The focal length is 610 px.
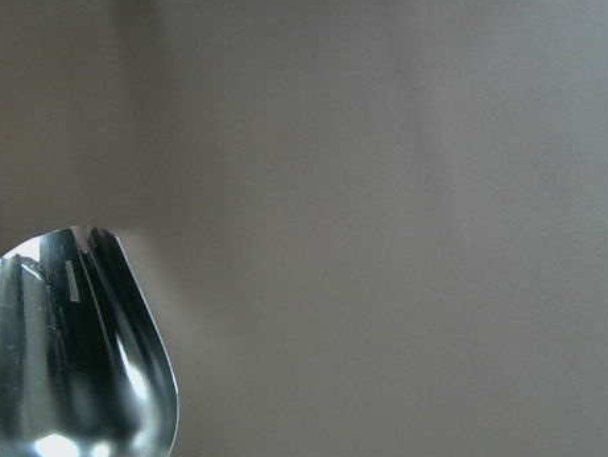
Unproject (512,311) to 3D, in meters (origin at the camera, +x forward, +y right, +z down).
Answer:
(0.343, 0.117, 0.046)

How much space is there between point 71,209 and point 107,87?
2.77 inches

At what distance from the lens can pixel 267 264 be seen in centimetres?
34.1

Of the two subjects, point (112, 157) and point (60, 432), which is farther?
point (112, 157)

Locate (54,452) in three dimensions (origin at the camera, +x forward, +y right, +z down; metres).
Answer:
(0.307, -0.124, 0.111)

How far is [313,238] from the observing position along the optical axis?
0.341 meters

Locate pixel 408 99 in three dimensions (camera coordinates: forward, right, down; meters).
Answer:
(0.342, 0.059, -0.073)

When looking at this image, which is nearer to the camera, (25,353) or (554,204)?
(25,353)

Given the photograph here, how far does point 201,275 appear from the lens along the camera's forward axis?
0.340 meters

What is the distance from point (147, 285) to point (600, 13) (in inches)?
11.81

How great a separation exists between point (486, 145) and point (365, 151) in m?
0.068

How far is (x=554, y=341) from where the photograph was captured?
34.3 centimetres

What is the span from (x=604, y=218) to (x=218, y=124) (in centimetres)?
22.5

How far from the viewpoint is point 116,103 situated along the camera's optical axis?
1.114ft

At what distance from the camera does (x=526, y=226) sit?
343mm

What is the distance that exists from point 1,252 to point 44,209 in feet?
0.109

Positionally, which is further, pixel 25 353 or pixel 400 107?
pixel 400 107

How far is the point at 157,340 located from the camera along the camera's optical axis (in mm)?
314

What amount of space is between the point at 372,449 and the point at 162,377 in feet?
0.403

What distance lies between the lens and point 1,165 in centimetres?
33.8

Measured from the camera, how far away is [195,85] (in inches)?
13.40
